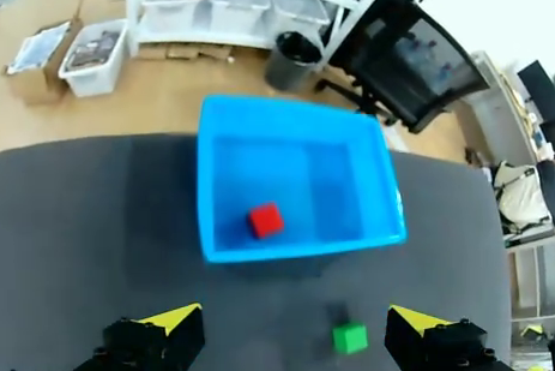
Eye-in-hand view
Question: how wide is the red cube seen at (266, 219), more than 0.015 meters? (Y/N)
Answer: Y.

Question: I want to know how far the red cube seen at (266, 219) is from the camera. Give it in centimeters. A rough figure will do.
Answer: 26

